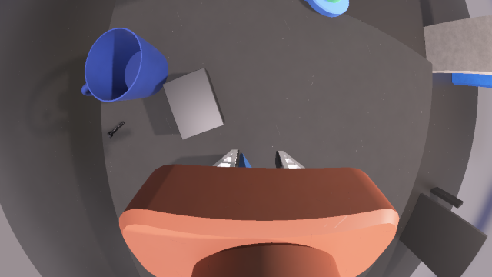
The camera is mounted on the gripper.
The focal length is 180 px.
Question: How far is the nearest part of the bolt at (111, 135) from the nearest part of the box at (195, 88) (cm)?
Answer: 10.7

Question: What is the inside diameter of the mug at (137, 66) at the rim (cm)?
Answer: 8.7

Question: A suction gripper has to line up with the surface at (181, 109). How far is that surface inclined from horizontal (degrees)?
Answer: 0

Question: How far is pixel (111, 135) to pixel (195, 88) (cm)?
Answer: 19.1

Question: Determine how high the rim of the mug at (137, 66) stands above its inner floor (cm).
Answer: 9.9

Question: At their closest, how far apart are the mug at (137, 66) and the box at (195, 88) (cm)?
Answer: 1.2

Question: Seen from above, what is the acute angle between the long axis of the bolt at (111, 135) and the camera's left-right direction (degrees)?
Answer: 30

